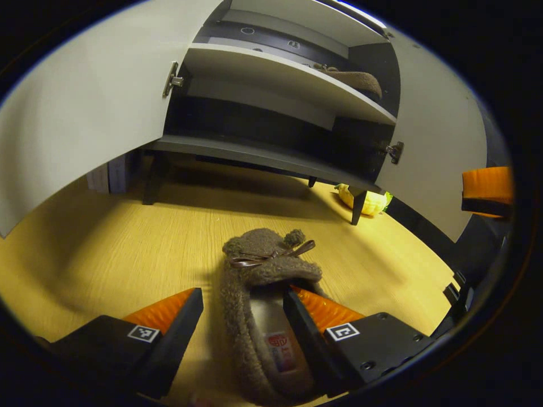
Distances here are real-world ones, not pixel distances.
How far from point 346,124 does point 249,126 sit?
31.0 centimetres

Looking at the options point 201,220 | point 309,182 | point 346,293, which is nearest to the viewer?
point 346,293

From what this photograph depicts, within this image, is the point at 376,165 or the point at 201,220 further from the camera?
the point at 376,165

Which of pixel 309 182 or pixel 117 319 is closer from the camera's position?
pixel 117 319

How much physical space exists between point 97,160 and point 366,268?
39.4cm

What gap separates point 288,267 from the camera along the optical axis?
0.132 m

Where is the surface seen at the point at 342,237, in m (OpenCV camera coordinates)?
(0.156, 0.081, 0.366)

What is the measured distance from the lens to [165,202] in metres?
0.285

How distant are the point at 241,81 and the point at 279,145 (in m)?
0.245

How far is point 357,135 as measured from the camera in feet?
1.483

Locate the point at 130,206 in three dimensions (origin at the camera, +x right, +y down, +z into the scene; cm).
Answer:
(-23.6, 0.4, 23.8)

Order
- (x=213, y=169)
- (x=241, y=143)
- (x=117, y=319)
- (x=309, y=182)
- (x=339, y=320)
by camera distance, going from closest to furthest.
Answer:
1. (x=117, y=319)
2. (x=339, y=320)
3. (x=241, y=143)
4. (x=213, y=169)
5. (x=309, y=182)

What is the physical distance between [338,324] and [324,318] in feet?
0.039

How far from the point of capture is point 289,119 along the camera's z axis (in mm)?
509

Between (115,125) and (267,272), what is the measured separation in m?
0.172

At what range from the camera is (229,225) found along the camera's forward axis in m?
0.287

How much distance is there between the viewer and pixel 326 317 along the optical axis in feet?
0.289

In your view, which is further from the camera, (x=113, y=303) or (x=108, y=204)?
(x=108, y=204)

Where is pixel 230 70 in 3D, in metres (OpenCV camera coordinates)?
(-0.072, -0.337, 0.289)

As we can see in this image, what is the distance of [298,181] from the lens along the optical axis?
0.667 metres

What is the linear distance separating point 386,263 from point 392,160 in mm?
257

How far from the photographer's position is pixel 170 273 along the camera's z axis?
0.162 m

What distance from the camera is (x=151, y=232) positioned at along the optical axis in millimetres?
207
